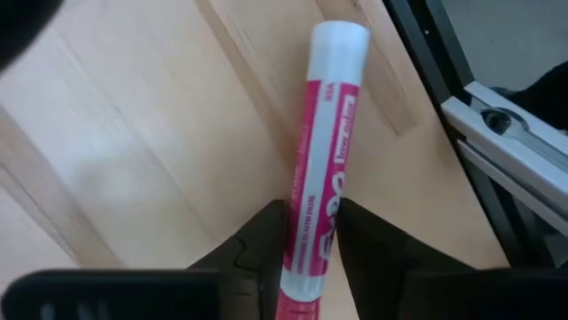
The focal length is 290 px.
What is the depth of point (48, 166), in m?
0.09
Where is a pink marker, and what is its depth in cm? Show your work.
Pixel: (324, 160)
Edges: (296, 168), (344, 174)
Apparent span = sqrt((344 - 296)^2 + (174 - 168)^2) = 48 px
Actual span: about 1.6 cm
Depth = focal length * actual span / apparent span = 290 * 1.6 / 48 = 9.7 cm
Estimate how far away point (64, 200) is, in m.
0.09
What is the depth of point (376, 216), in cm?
8.8
